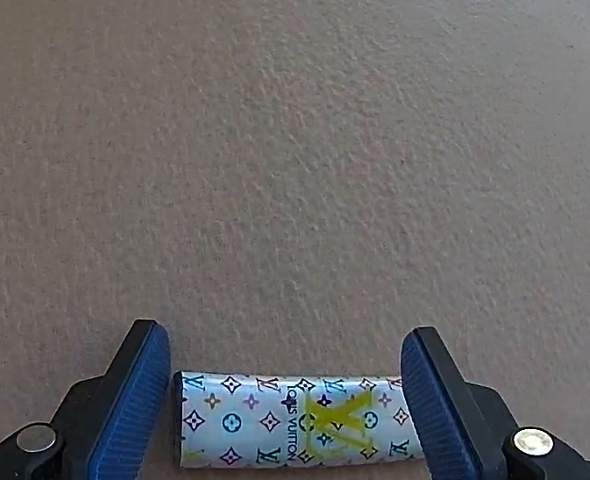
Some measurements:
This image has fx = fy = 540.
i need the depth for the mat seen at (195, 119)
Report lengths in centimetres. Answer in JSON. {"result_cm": 14.7}
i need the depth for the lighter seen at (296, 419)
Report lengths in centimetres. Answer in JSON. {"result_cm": 12.4}
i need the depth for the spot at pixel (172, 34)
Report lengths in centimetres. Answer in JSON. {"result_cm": 15.1}
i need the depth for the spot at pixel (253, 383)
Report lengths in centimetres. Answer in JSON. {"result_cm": 12.4}
